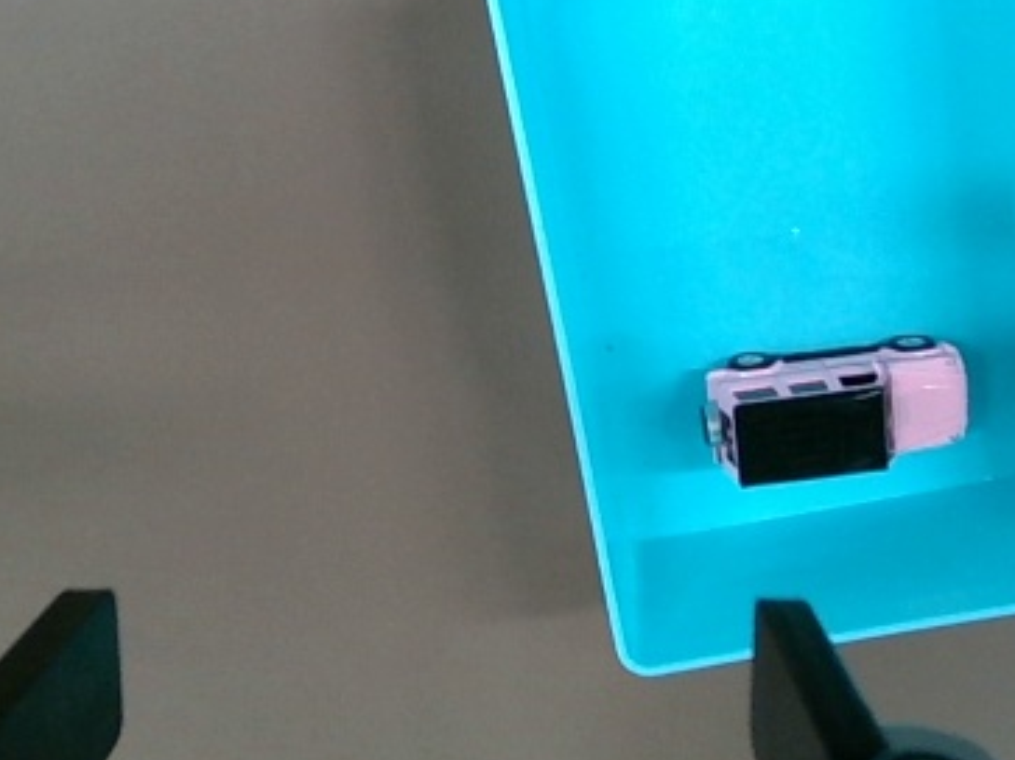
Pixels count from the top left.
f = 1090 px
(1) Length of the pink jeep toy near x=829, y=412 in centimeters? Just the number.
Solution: 12.3
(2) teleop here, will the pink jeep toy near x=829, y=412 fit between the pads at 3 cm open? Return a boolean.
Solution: false
